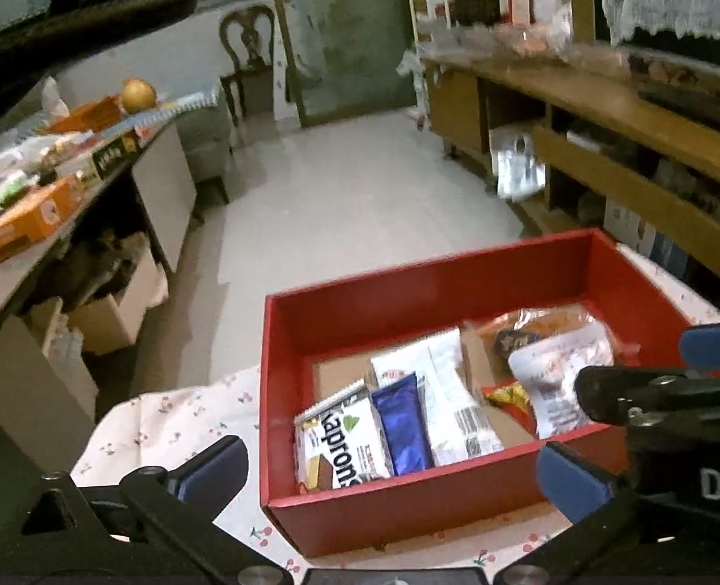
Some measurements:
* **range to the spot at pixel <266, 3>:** 118.5 inches
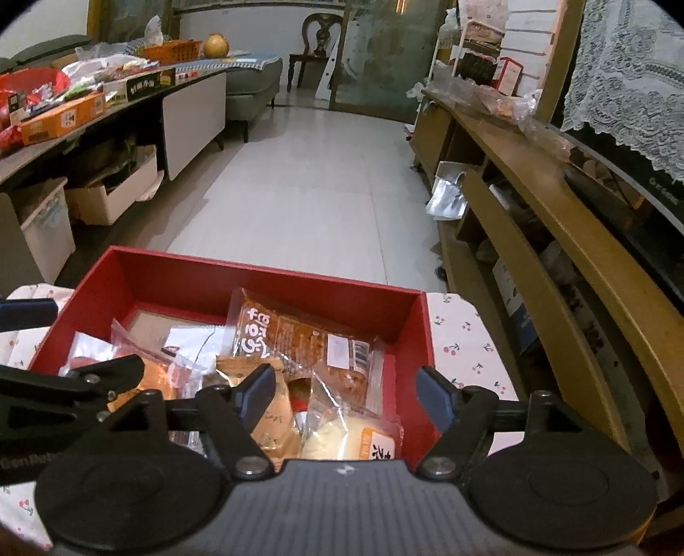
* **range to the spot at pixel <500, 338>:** 21.5 inches
